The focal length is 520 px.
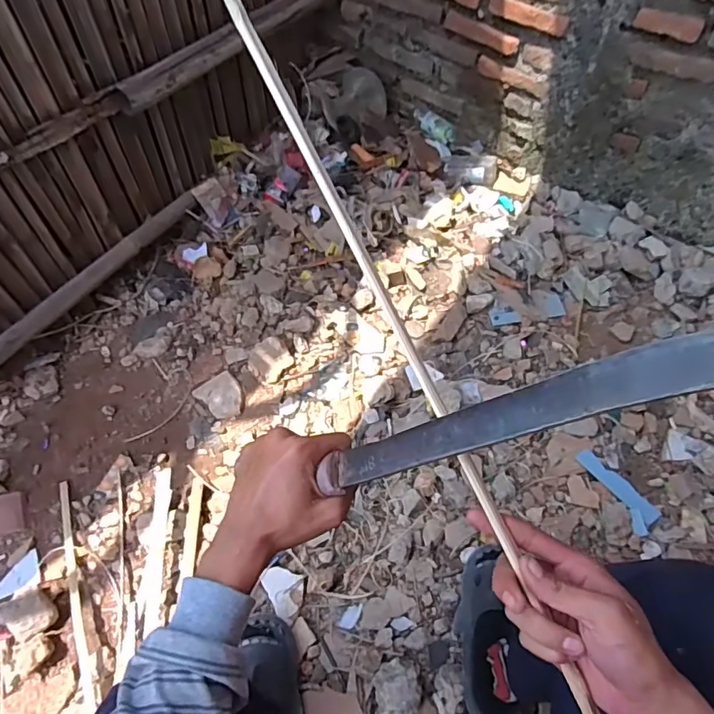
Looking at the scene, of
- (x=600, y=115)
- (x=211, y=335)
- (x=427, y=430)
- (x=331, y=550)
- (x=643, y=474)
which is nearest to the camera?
(x=427, y=430)

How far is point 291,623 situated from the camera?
35.69 inches

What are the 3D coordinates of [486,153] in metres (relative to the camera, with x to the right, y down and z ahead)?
(0.397, -0.603, 1.672)

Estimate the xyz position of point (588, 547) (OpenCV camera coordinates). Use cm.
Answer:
(47.1, 39.4, 100.5)

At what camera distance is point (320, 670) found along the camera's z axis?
864 millimetres

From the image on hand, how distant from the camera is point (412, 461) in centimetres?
36.8

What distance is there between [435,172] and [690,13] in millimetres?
671

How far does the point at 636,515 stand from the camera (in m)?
1.049

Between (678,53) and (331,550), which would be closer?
(331,550)

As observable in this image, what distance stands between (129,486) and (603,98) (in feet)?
4.967

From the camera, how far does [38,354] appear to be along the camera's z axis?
4.202 ft

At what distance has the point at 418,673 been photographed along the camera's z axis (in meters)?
0.847

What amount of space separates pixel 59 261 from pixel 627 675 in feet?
4.400

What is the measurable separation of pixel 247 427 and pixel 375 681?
1.920ft

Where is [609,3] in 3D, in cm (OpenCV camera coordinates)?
(59.4, -81.0, 132.2)

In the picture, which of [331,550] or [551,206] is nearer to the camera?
[331,550]

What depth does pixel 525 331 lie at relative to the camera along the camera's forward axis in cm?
133.2

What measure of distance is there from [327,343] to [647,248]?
3.145 feet

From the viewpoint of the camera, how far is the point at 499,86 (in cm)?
158.3

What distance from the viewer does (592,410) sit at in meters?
0.299

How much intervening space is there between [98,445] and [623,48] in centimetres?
155.9

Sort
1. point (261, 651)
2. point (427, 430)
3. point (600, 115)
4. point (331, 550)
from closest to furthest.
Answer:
1. point (427, 430)
2. point (261, 651)
3. point (331, 550)
4. point (600, 115)

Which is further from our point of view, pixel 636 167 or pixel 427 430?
pixel 636 167
